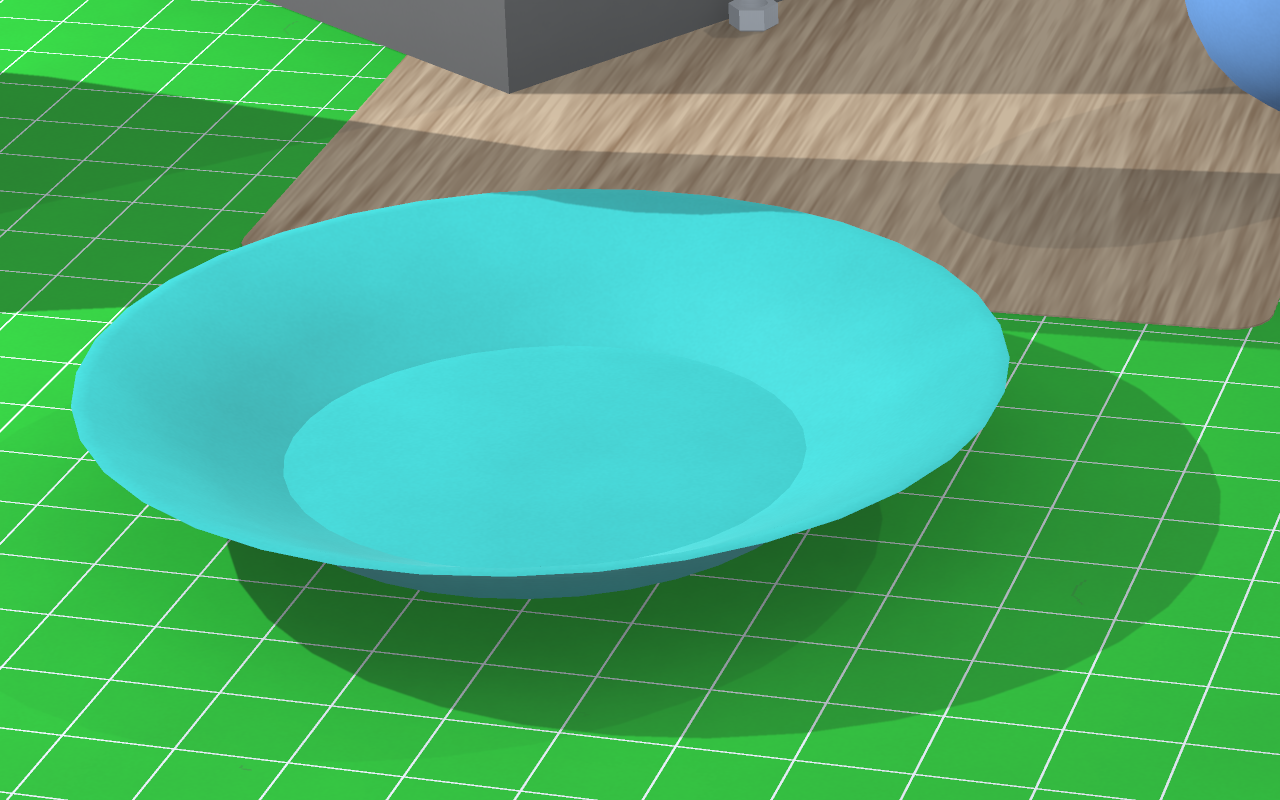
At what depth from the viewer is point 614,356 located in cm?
88.7

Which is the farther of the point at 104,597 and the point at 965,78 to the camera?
the point at 965,78

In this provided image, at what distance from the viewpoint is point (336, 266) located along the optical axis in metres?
0.899

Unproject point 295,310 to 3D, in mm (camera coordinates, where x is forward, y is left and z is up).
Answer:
(888, 65, 17)

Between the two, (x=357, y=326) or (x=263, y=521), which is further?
(x=357, y=326)

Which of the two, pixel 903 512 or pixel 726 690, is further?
pixel 903 512

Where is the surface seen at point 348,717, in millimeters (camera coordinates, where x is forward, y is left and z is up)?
(770, 48, -52)

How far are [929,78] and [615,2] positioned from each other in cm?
7.2

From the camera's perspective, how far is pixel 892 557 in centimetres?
81.5

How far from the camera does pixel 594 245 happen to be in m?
0.907

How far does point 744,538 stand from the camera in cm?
77.6

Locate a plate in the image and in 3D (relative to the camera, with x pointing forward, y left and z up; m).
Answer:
[540,387], at (0.876, 0.018, 0.002)

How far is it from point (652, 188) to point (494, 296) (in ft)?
0.268

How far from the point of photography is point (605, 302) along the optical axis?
0.898m

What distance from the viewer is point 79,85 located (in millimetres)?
1041

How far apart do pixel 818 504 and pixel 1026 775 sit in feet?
0.266

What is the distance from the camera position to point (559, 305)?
89.9cm

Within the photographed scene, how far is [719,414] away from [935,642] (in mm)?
91
